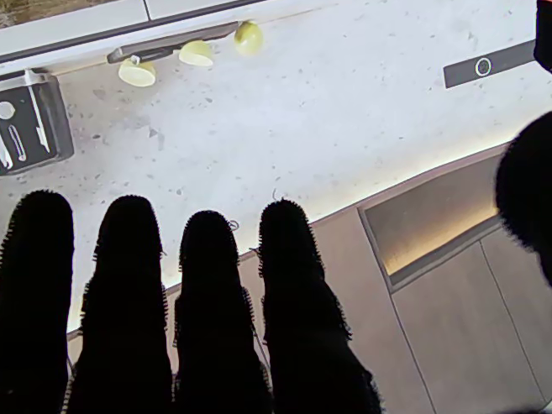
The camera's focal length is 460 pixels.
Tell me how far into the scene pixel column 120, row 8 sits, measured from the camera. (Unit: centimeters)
50.6 centimeters.
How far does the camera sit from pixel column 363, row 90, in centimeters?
68.5 centimeters.
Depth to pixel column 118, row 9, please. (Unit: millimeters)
505 millimeters.
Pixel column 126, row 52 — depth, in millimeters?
537 millimeters.
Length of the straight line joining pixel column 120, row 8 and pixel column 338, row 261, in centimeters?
45.7 centimeters.
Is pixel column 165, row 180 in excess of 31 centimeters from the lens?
Yes.
